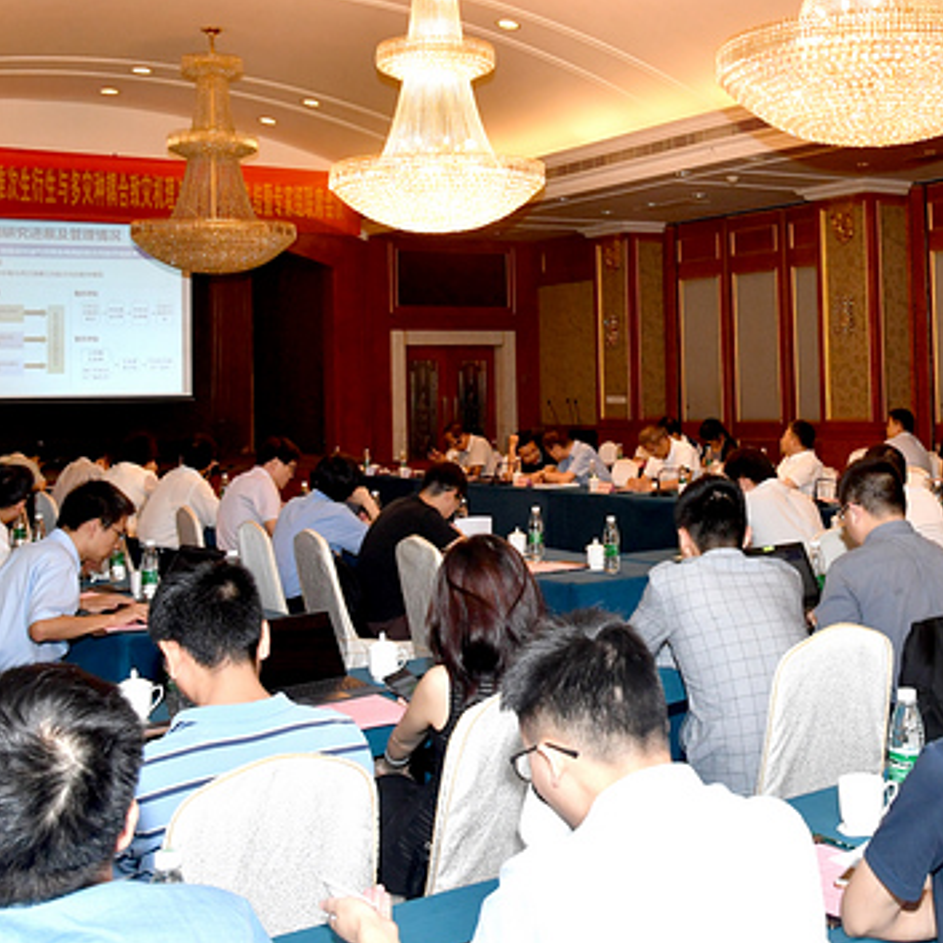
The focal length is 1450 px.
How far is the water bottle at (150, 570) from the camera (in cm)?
543.0
